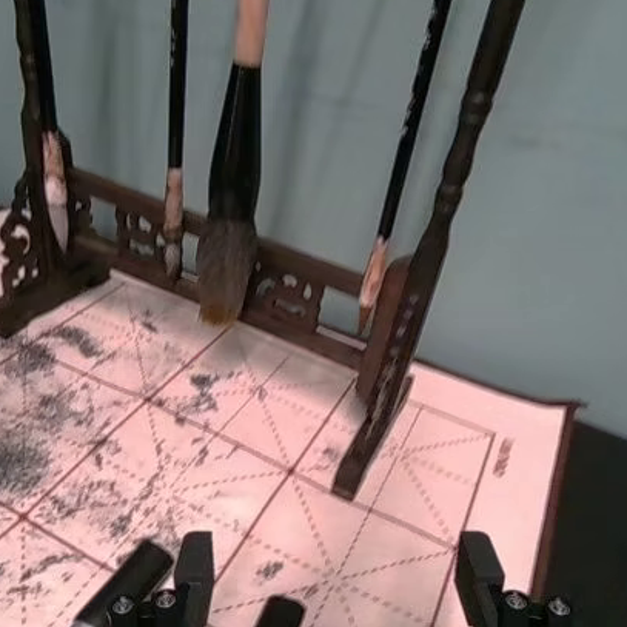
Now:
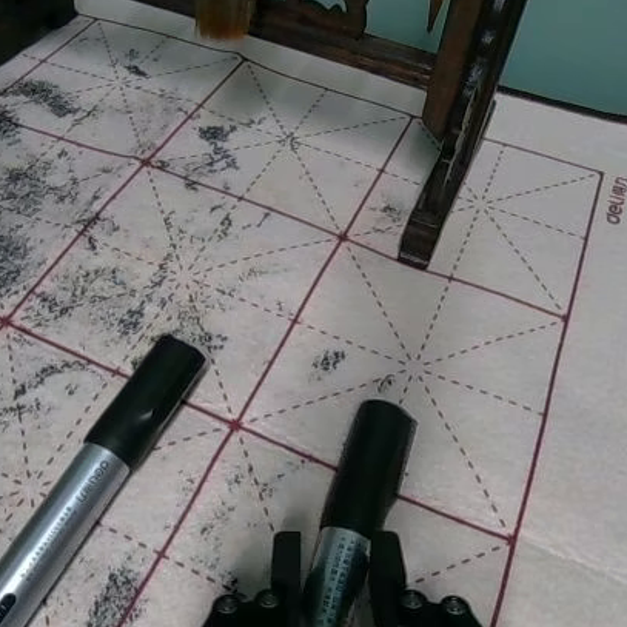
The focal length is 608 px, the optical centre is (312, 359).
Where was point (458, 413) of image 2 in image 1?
[365, 620]
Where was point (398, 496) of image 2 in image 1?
out of view
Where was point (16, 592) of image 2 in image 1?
out of view
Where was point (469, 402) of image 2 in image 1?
[374, 612]
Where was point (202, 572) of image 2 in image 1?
out of view
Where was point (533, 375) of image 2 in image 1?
[426, 593]
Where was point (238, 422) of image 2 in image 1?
hidden
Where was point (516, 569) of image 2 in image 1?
out of view
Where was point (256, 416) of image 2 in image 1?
hidden
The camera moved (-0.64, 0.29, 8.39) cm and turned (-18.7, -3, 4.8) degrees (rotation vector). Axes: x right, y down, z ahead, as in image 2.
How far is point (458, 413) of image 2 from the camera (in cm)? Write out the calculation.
Same point in image 1: (365, 620)
Lens distortion: small
With the camera's turn undone = (365, 620) rotated by (18.7, 3, -4.8) degrees = (404, 402)
Disparity in x = 404 - 458 = -54 px
Pixels from centre = 404 - 312 = 92 px
Depth = (focal length * move right - pixels from centre * move ahead) / disparity = (608 * (-0.64) - 92 * 8.39) / (-54) = (-389.12 - 771.88) / (-54) = -1161 / (-54) = 21.5 cm
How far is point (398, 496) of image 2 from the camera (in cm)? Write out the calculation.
Same point in image 1: out of view, so can't triangulate
Depth ≈ 19.7 cm
